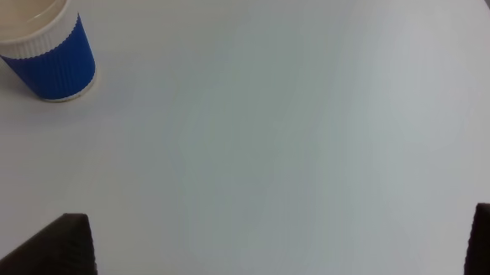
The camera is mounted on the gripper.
Input: I need to center on the blue-and-white cup @ <42, 31>. Shift left or right?
Output: left
